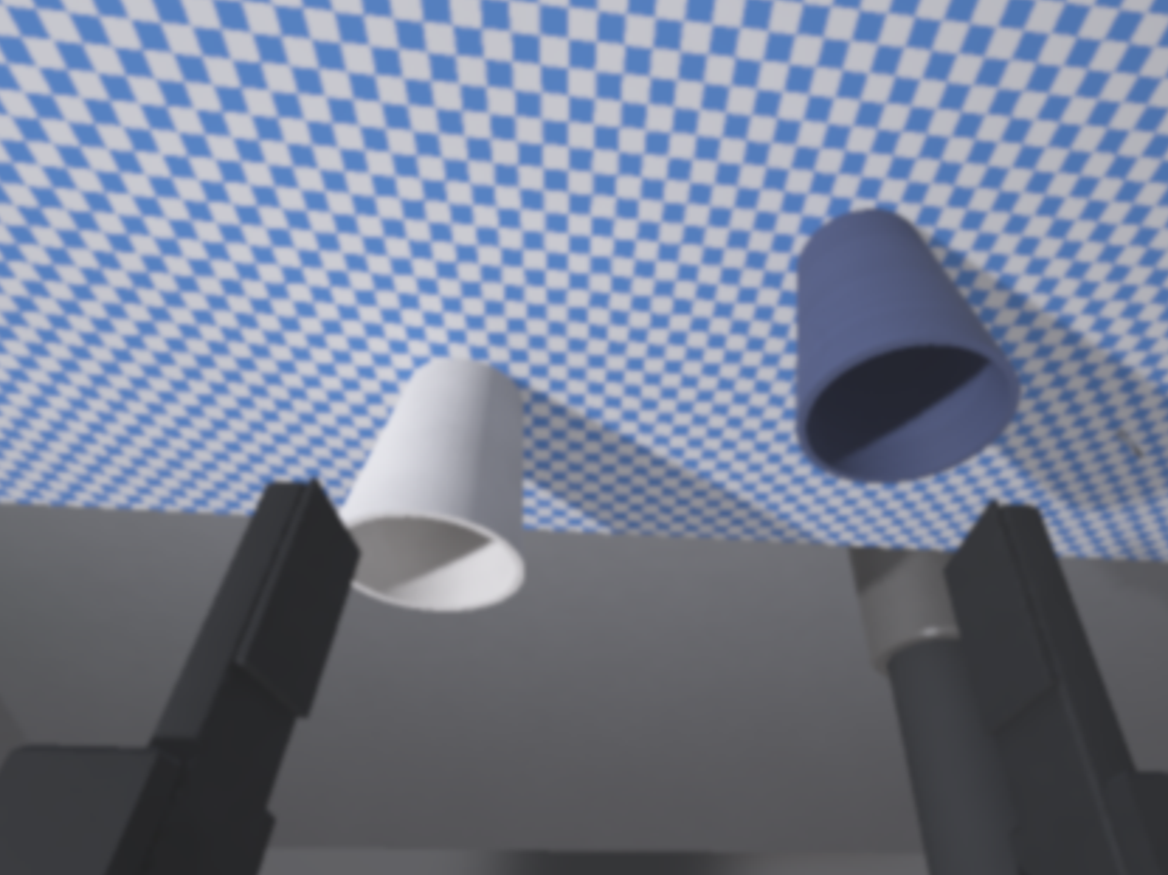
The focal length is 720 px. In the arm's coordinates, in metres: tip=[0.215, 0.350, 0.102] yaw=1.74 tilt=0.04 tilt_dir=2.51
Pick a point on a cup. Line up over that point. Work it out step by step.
Cup: pixel (896, 392)
Going straight down, the gripper lands at: (656, 113)
Error right in the image ≈ 0.088 m
Error up in the image ≈ -0.078 m
Image right, in the arm's axes = (cos(yaw), sin(yaw)) = (cos(1.74), sin(1.74)) = (-0.168, 0.986)
Image up, in the arm's axes = (-sin(yaw), cos(yaw)) = (-0.986, -0.168)
Move = error right × image right + error up × image up = 0.088 × (-0.168, 0.986) + (-0.078) × (-0.986, -0.168) = (0.062, 0.100) m
Goal = tip + move = (0.215, 0.350) + (0.062, 0.100) = (0.277, 0.450) m
Distance to move = √(0.062² + 0.100²) = 0.118 m
Lined up already (within 0.02 m)? 0.118 ≥ 0.02, so no
